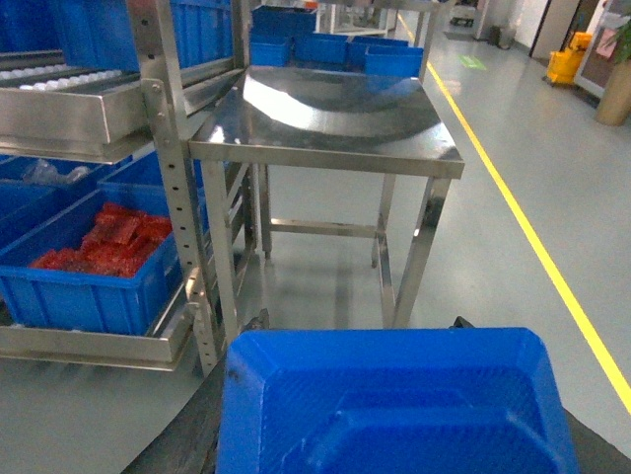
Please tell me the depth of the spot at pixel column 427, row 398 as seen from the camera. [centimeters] 7.5
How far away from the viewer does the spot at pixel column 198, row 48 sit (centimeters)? 106.2
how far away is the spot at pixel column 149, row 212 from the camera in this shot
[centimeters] 125.6
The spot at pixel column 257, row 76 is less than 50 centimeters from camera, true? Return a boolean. false
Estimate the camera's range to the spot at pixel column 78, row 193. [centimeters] 130.6
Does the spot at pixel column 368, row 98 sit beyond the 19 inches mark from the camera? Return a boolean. true
